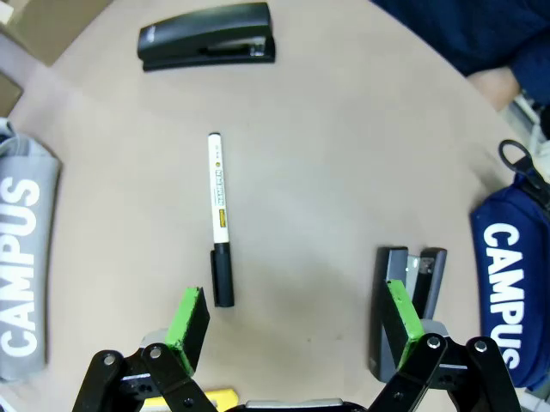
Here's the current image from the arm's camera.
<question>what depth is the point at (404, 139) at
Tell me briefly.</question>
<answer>About 0.266 m from the camera.</answer>
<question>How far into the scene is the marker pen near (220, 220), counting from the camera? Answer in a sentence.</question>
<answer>The camera is 0.235 m from the marker pen near (220, 220).</answer>
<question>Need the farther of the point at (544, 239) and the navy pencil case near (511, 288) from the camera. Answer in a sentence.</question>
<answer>The navy pencil case near (511, 288) is deeper.</answer>
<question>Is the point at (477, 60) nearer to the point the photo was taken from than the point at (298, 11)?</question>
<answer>No</answer>
